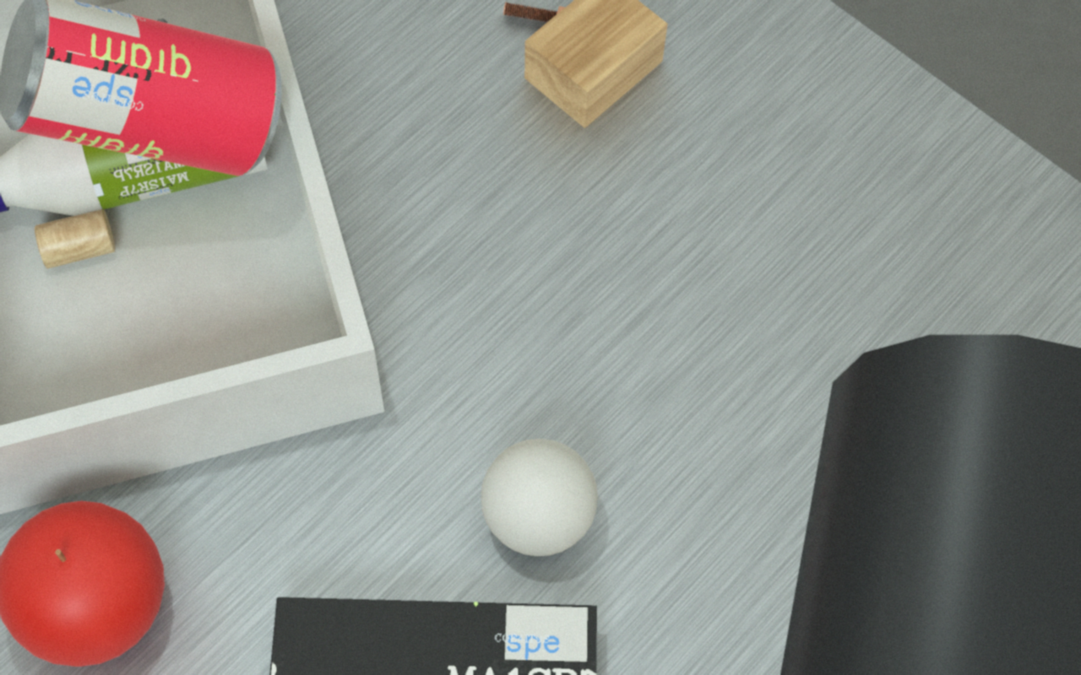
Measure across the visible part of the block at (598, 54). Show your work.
Real span: about 5.7 cm
Edges: (561, 11), (629, 89)
Span in pixels = sqrt((629 - 561)^2 + (89 - 11)^2) = 103 px
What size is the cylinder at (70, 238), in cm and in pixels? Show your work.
Real span: about 3.8 cm
Edges: (38, 247), (111, 229)
Span in pixels = sqrt((111 - 38)^2 + (247 - 229)^2) = 75 px
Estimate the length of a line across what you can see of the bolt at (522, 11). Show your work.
Real span: about 3.0 cm
Edges: (503, 10), (555, 14)
Span in pixels = sqrt((555 - 503)^2 + (14 - 10)^2) = 52 px
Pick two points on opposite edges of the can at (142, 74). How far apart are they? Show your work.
Real span: about 6.4 cm
Edges: (127, 152), (154, 20)
Span in pixels = sqrt((154 - 127)^2 + (152 - 20)^2) = 135 px
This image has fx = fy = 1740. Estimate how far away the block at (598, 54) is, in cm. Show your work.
Distance = focal length * real span / span in pixels = 1740 * 5.7 / 103 = 96.3 cm
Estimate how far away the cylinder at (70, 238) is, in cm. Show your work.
Distance = focal length * real span / span in pixels = 1740 * 3.8 / 75 = 88.2 cm
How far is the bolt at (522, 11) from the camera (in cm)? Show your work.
Distance = focal length * real span / span in pixels = 1740 * 3.0 / 52 = 100.4 cm
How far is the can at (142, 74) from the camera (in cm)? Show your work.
Distance = focal length * real span / span in pixels = 1740 * 6.4 / 135 = 82.5 cm
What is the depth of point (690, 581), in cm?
85.9
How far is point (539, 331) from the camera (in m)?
0.918
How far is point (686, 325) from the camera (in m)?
0.920
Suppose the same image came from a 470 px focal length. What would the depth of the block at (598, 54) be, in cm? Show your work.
Distance = focal length * real span / span in pixels = 470 * 5.7 / 103 = 26.0 cm
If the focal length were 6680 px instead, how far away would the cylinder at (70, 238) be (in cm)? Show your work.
Distance = focal length * real span / span in pixels = 6680 * 3.8 / 75 = 338.5 cm
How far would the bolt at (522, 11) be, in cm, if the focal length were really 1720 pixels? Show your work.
Distance = focal length * real span / span in pixels = 1720 * 3.0 / 52 = 99.2 cm
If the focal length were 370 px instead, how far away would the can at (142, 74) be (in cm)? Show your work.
Distance = focal length * real span / span in pixels = 370 * 6.4 / 135 = 17.5 cm
